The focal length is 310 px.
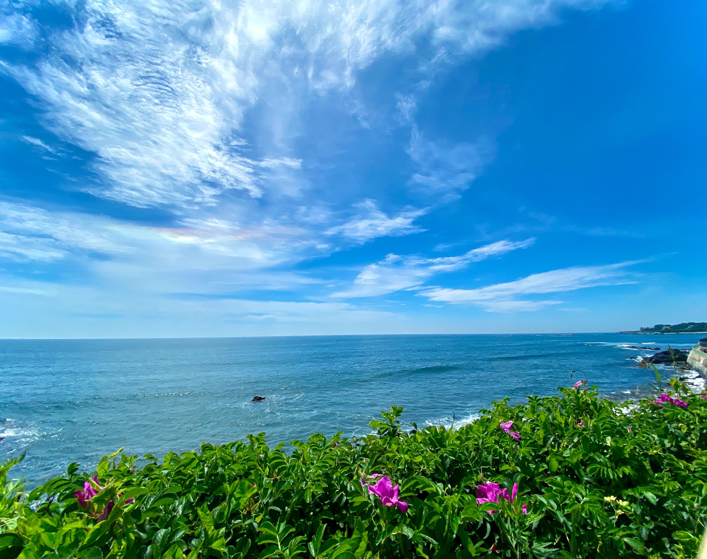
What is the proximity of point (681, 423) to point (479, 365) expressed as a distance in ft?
175

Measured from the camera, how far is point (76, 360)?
243 ft

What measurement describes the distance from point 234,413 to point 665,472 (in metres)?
27.6

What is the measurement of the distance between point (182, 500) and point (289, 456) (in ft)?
3.08

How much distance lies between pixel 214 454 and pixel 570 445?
2.59m

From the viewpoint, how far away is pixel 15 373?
5388 centimetres

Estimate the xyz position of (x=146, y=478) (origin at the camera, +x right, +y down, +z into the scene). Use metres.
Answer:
(-1.37, 1.32, 2.08)

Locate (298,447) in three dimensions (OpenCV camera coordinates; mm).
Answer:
(-467, 1432, 2668)

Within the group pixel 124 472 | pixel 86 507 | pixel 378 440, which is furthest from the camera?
pixel 378 440

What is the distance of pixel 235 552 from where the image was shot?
1.33 metres

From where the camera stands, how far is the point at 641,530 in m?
1.47

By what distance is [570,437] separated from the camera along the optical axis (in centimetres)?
247

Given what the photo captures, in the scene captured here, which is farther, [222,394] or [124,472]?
[222,394]

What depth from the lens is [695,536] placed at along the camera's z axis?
134 cm

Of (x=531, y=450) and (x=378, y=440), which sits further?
(x=378, y=440)

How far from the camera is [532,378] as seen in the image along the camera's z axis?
36.2 metres

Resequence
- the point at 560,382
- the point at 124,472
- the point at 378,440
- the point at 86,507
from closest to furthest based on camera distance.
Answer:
1. the point at 86,507
2. the point at 124,472
3. the point at 378,440
4. the point at 560,382

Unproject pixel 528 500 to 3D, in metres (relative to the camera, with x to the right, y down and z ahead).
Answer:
(0.95, 1.20, 1.69)

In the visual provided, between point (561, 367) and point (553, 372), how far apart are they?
779 cm

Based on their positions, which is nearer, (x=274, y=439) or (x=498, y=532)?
(x=498, y=532)

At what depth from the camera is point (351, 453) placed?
2449 mm

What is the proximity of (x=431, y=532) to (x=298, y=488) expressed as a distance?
748mm

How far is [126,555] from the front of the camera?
3.77 ft
